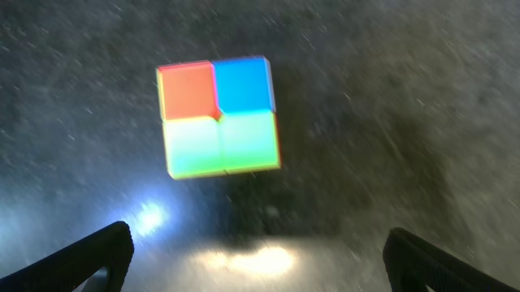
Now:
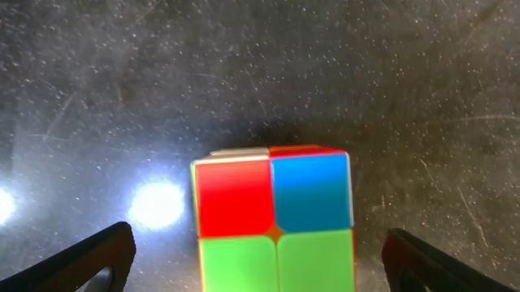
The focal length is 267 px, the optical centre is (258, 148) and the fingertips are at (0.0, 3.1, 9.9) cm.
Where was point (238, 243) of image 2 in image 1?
[191, 121]
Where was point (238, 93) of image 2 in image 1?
[200, 49]
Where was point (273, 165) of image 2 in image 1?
[215, 70]
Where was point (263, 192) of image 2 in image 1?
[209, 86]
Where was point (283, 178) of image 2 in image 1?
[222, 77]
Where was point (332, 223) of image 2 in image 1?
[256, 105]
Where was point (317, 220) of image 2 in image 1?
[246, 104]
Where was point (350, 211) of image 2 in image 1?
[271, 98]
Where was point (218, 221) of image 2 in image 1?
[177, 107]
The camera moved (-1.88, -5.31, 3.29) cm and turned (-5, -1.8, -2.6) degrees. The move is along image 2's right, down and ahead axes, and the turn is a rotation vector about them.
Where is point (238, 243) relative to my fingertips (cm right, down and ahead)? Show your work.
In image 1: (191, 121)
Lens distortion: small
Without the rotation = (191, 121) rotated by (5, 1.8, 2.6) degrees = (201, 95)
Parallax in y = 95 − 243 = -148 px
Pixels from centre = 95 − 148 = -53 px
Depth = (focal length × move down − pixels from centre × move ahead) / parallax = (267 × (-5.31) − (-53) × 3.29) / (-148) = (-1417.77 − (-174.37)) / (-148) = -1243.4 / (-148) = 8.4 cm
Right of the camera = (x − centre x) × depth / focal length = (238 − 258) × 8.4 / 267 = -0.6 cm
Down from the camera = (y − centre y) × depth / focal length = (243 − 148) × 8.4 / 267 = 3.0 cm
Offset = (right, down, depth) − fingertips = (-0.6, 3.0, 8.4) − (0.0, 3.1, 9.9) = (-0.6, -0.1, -1.5) cm
Between the fingers? yes
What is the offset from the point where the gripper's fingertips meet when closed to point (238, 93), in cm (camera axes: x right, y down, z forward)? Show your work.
In image 1: (200, 49)
Lens distortion: small
Without the rotation = (200, 49) rotated by (5, 1.8, 2.6) degrees = (212, 20)
Parallax in y = 20 − 93 = -73 px
Pixels from centre = 20 − 148 = -128 px
Depth = (focal length × move down − pixels from centre × move ahead) / parallax = (267 × (-5.31) − (-128) × 3.29) / (-73) = (-1417.77 − (-421.12)) / (-73) = -996.65 / (-73) = 13.7 cm
Right of the camera = (x − centre x) × depth / focal length = (238 − 258) × 13.7 / 267 = -1.0 cm
Down from the camera = (y − centre y) × depth / focal length = (93 − 148) × 13.7 / 267 = -2.8 cm
Offset = (right, down, depth) − fingertips = (-1.0, -2.8, 13.7) − (0.0, 3.1, 9.9) = (-1.0, -5.9, 3.8) cm
Between the fingers? no
